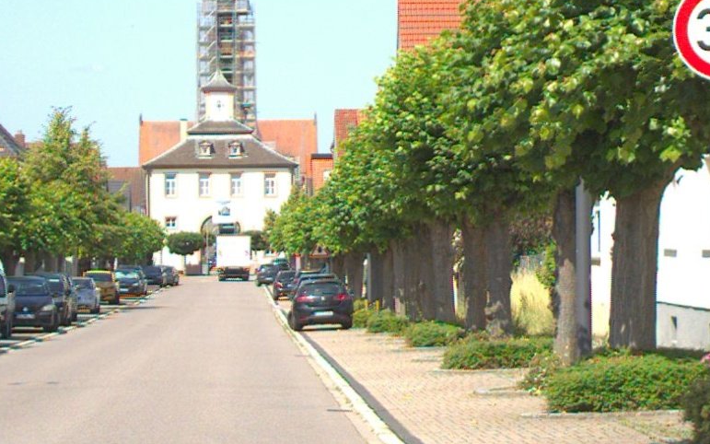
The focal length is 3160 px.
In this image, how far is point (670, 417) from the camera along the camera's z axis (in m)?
31.7

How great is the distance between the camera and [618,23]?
2390 centimetres

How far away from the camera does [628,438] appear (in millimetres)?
30129

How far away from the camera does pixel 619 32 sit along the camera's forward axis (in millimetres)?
23748
